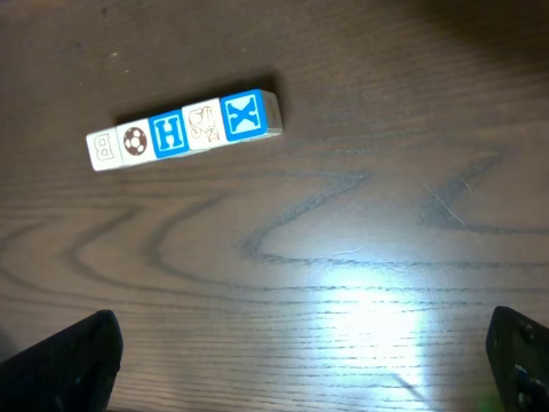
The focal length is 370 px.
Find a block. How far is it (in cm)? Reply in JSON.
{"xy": [249, 108], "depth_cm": 23.8}
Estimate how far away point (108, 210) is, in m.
0.326
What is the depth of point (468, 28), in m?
0.218
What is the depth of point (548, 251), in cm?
22.4
